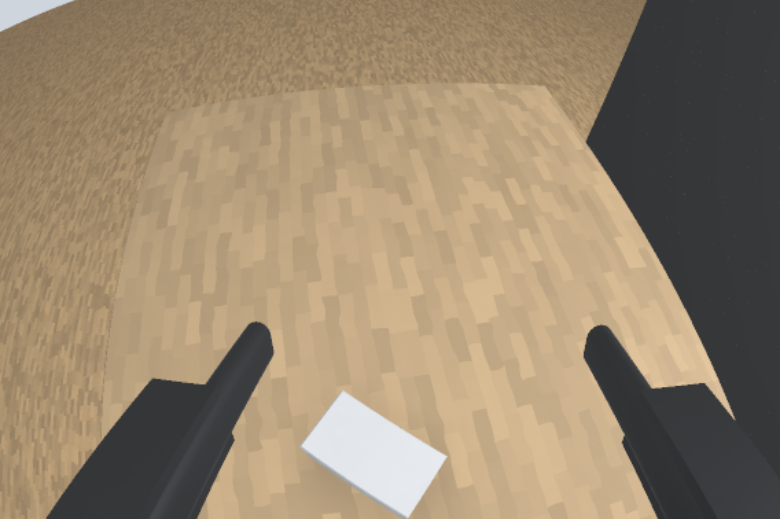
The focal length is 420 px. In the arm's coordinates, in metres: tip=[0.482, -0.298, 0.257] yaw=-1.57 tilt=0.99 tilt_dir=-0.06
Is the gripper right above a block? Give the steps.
Block: pixel (372, 455)
Spot straight below the gripper: (398, 457)
Gap right in the picture: about -0.017 m
Gap up in the picture: about 0.001 m
Picture right, in the arm's axes = (cos(yaw), sin(yaw)) = (cos(-1.57), sin(-1.57)) = (0.001, -1.000)
Picture up, in the arm's axes = (-sin(yaw), cos(yaw)) = (1.000, 0.001)
Move = gap right * picture right + gap up * picture up = -0.017 * (0.001, -1.000) + 0.001 * (1.000, 0.001) = (0.001, 0.017) m
Target = tip + move = (0.482, -0.298) + (0.001, 0.017) = (0.483, -0.281) m
Length of the move = sqrt(0.001^2 + 0.017^2) = 0.017 m
Lined up (within 0.02 m)? 0.017 < 0.02, so yes
